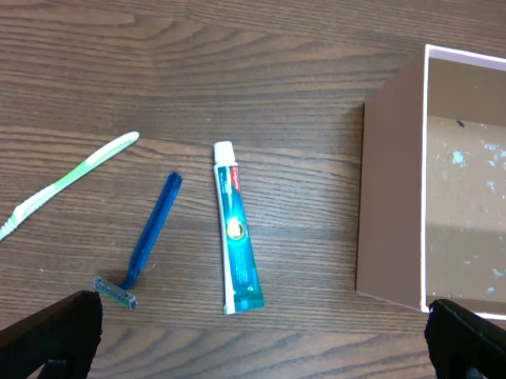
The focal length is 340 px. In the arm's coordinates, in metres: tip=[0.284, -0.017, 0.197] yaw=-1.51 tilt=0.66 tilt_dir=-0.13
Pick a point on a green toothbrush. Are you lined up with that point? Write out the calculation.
Green toothbrush: pixel (31, 205)
Where the gripper would land if lowered vertically: (225, 274)
Gap right in the image ≈ -0.160 m
Gap up in the image ≈ 0.053 m
Image right, in the arm's axes = (cos(yaw), sin(yaw)) = (cos(-1.51), sin(-1.51)) = (0.061, -0.998)
Image up, in the arm's axes = (-sin(yaw), cos(yaw)) = (0.998, 0.061)
Move = gap right × image right + gap up × image up = -0.160 × (0.061, -0.998) + 0.053 × (0.998, 0.061) = (0.043, 0.163) m
Goal = tip + move = (0.284, -0.017) + (0.043, 0.163) = (0.327, 0.146) m
Distance to move = √(0.043² + 0.163²) = 0.169 m
Lined up (within 0.02 m)? 0.169 ≥ 0.02, so no
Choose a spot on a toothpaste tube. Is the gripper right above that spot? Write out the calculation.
Toothpaste tube: pixel (235, 242)
Where the gripper would land if lowered vertically: (225, 274)
Gap right in the image ≈ 0.008 m
Gap up in the image ≈ 0.026 m
Image right, in the arm's axes = (cos(yaw), sin(yaw)) = (cos(-1.51), sin(-1.51)) = (0.061, -0.998)
Image up, in the arm's axes = (-sin(yaw), cos(yaw)) = (0.998, 0.061)
Move = gap right × image right + gap up × image up = 0.008 × (0.061, -0.998) + 0.026 × (0.998, 0.061) = (0.026, -0.006) m
Goal = tip + move = (0.284, -0.017) + (0.026, -0.006) = (0.310, -0.023) m
Distance to move = √(0.026² + (-0.006)²) = 0.027 m
Lined up (within 0.02 m)? 0.027 ≥ 0.02, so no
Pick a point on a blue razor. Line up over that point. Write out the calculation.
Blue razor: pixel (148, 241)
Where the gripper would land if lowered vertically: (225, 274)
Gap right in the image ≈ -0.065 m
Gap up in the image ≈ 0.026 m
Image right, in the arm's axes = (cos(yaw), sin(yaw)) = (cos(-1.51), sin(-1.51)) = (0.061, -0.998)
Image up, in the arm's axes = (-sin(yaw), cos(yaw)) = (0.998, 0.061)
Move = gap right × image right + gap up × image up = -0.065 × (0.061, -0.998) + 0.026 × (0.998, 0.061) = (0.022, 0.066) m
Goal = tip + move = (0.284, -0.017) + (0.022, 0.066) = (0.306, 0.049) m
Distance to move = √(0.022² + 0.066²) = 0.070 m
Lined up before moving (within 0.02 m)? 0.070 ≥ 0.02, so no
